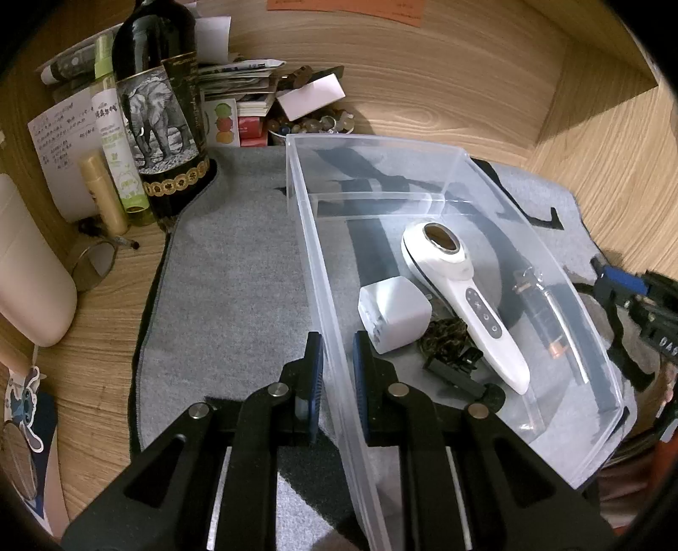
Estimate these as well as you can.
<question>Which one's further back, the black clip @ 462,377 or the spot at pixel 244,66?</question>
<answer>The spot at pixel 244,66</answer>
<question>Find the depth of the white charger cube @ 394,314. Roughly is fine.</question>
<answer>Approx. 5 inches</answer>
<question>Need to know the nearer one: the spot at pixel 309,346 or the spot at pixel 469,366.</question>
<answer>The spot at pixel 309,346</answer>
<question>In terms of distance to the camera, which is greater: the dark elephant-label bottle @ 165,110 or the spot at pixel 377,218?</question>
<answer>The spot at pixel 377,218</answer>
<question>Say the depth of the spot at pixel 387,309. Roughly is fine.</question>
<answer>Approx. 5 inches</answer>
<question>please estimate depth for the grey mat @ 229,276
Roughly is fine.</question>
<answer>Approx. 7 inches</answer>
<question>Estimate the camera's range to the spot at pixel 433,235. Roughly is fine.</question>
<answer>Approx. 7 inches</answer>
